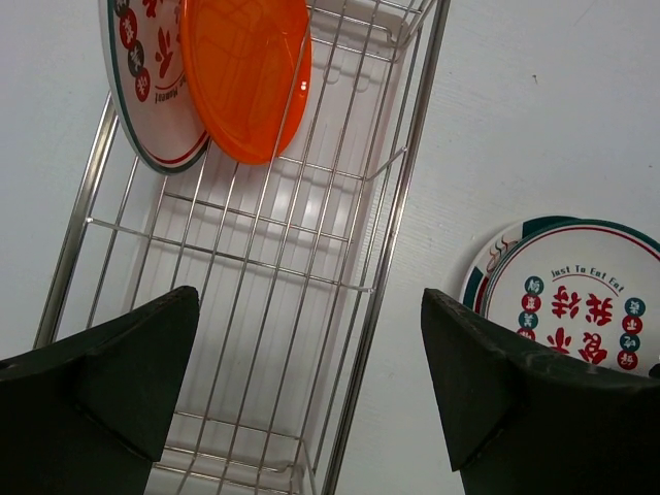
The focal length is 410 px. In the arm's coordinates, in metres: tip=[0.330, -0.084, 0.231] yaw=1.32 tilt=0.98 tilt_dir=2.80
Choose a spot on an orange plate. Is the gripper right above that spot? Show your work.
Orange plate: pixel (241, 45)
Where the gripper would land: (284, 292)
Offset right in the image ~ -0.036 m
Offset up in the image ~ 0.174 m
Image right, in the arm's axes = (cos(yaw), sin(yaw)) = (cos(1.32), sin(1.32)) = (0.248, 0.969)
Image up, in the arm's axes = (-sin(yaw), cos(yaw)) = (-0.969, 0.248)
Move = offset right * image right + offset up * image up = -0.036 * (0.248, 0.969) + 0.174 * (-0.969, 0.248) = (-0.178, 0.008) m
New position = tip + move = (0.330, -0.084) + (-0.178, 0.008) = (0.152, -0.076) m
Length of the move = sqrt((-0.178)**2 + 0.008**2) = 0.178 m
Lined up (within 0.02 m)? 0.178 >= 0.02, so no
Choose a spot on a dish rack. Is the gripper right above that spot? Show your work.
Dish rack: pixel (283, 244)
Where the gripper would land: (284, 292)
Offset right in the image ~ -0.002 m
Offset up in the image ~ 0.042 m
Image right, in the arm's axes = (cos(yaw), sin(yaw)) = (cos(1.32), sin(1.32)) = (0.248, 0.969)
Image up, in the arm's axes = (-sin(yaw), cos(yaw)) = (-0.969, 0.248)
Move = offset right * image right + offset up * image up = -0.002 * (0.248, 0.969) + 0.042 * (-0.969, 0.248) = (-0.041, 0.008) m
New position = tip + move = (0.330, -0.084) + (-0.041, 0.008) = (0.289, -0.076) m
Length of the move = sqrt((-0.041)**2 + 0.008**2) = 0.042 m
Lined up (within 0.02 m)? 0.042 >= 0.02, so no
